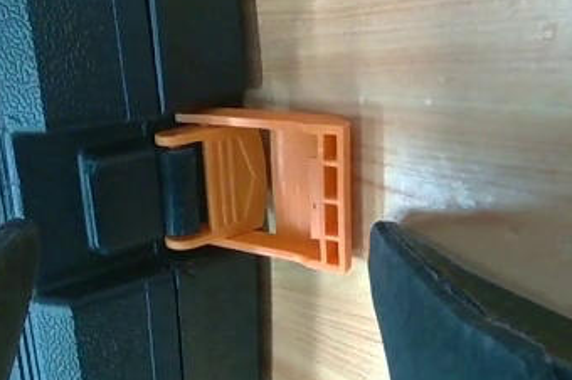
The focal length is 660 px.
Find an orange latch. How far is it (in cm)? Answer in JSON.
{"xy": [308, 231], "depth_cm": 16.4}
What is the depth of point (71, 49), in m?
0.15
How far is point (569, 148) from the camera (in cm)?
10.9
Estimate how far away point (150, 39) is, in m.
0.16
